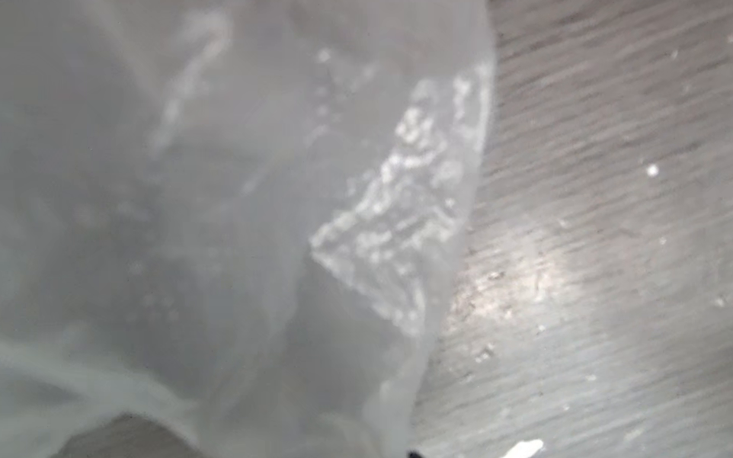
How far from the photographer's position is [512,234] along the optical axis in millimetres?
101

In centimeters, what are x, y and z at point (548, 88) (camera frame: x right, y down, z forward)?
(3.3, -2.4, 9.3)

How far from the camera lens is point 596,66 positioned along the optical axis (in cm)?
9.3

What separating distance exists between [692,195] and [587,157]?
23 millimetres

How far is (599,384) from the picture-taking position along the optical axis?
112 millimetres

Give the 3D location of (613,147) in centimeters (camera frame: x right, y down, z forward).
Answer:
(4.6, -1.5, 9.8)

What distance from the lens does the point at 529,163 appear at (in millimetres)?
97

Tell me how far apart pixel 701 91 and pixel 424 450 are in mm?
86

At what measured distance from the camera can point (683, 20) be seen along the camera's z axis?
3.63 inches

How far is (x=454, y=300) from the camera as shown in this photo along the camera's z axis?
0.337 ft

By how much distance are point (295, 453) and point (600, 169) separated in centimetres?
7.8

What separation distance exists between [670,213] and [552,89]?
3.4 cm

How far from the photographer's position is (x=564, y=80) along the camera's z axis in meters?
0.093

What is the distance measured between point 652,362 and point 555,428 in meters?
0.024

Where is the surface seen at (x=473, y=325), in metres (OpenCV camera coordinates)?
(0.021, 0.018, 0.105)

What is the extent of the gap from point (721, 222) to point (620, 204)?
0.021 metres

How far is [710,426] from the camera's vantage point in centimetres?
11.8

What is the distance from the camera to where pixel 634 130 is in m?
0.097
